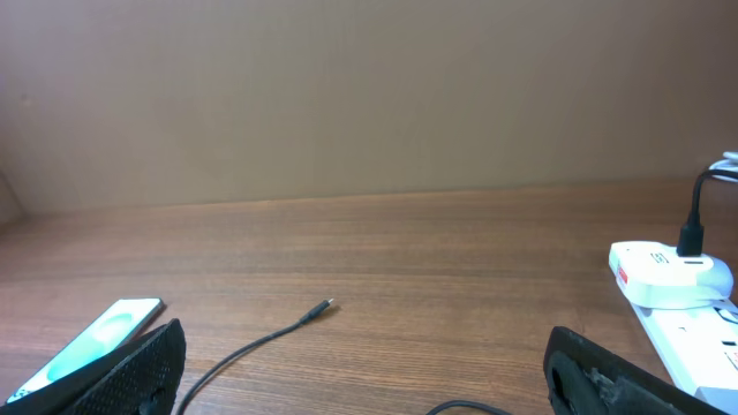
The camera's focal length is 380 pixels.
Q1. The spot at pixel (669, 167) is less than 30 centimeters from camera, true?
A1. No.

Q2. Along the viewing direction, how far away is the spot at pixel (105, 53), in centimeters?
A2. About 64.3 centimeters.

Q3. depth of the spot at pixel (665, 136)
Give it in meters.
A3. About 0.514 meters.

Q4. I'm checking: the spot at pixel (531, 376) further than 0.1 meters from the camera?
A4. Yes.

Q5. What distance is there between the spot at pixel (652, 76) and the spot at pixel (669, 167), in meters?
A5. About 0.136 meters.

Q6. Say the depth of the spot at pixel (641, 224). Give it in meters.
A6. About 0.444 meters.

